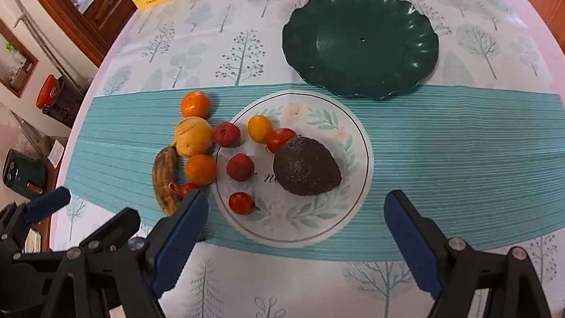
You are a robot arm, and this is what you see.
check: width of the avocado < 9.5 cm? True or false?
True.
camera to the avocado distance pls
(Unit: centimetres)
24.1
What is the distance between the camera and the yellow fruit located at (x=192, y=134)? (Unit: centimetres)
28.0
